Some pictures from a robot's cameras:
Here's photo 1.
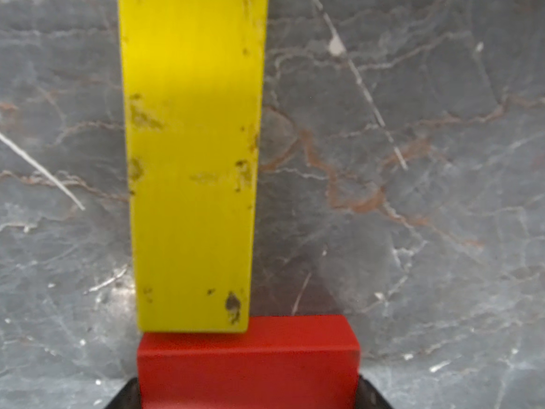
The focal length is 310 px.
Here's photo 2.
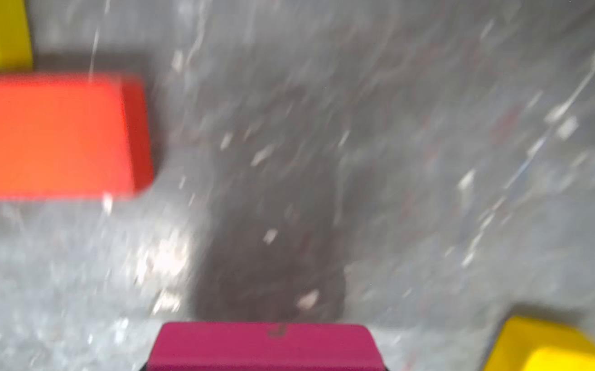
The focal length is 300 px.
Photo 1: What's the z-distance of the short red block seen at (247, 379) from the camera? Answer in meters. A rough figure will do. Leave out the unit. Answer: 0.08
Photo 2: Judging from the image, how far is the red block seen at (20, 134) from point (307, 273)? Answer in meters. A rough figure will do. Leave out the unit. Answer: 0.09
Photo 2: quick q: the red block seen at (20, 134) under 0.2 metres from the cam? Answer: yes
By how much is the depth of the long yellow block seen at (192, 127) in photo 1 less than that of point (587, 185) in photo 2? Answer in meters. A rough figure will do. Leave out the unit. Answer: 0.04
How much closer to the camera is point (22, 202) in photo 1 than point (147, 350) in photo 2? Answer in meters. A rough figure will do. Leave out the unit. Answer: 0.03
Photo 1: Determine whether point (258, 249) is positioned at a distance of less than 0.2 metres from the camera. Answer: yes
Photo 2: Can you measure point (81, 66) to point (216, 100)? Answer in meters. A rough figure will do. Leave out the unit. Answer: 0.04
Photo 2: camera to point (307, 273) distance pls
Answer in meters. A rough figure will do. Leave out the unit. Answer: 0.10
